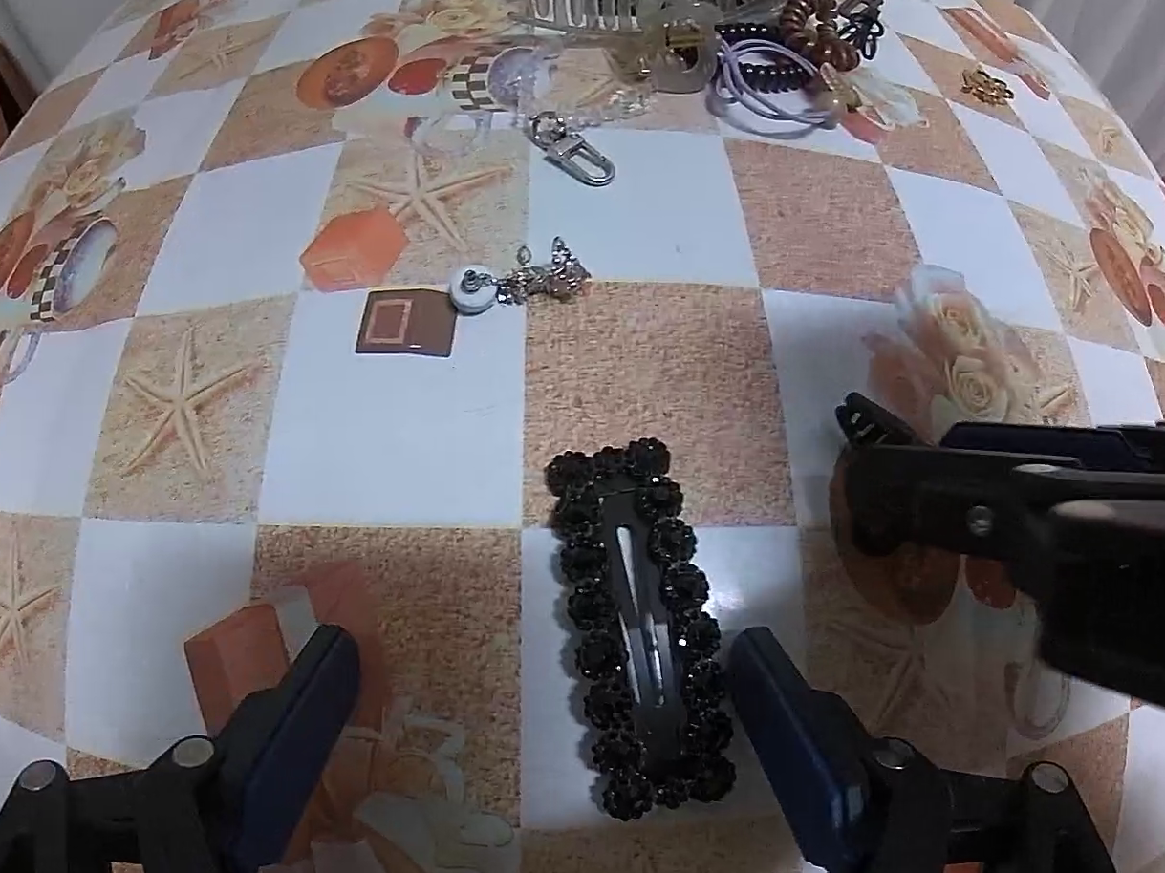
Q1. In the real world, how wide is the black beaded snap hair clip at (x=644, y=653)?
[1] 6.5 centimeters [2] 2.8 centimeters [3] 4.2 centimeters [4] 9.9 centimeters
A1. 2

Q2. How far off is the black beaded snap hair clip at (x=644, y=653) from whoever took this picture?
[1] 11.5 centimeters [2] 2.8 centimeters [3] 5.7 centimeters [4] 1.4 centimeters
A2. 1

